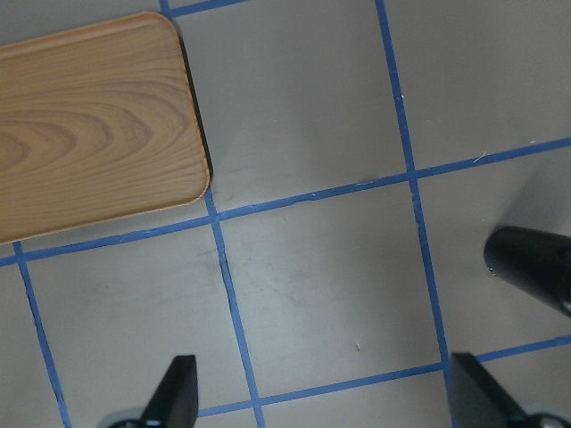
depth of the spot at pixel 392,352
Around 510 millimeters.
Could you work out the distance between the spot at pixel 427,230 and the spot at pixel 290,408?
Around 280 millimeters.
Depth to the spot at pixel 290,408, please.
Around 518 millimeters.
